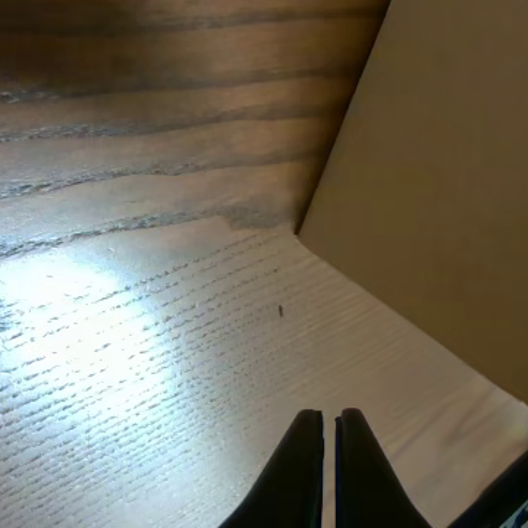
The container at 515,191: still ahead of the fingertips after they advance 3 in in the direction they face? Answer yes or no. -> no
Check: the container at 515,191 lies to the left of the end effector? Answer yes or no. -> no
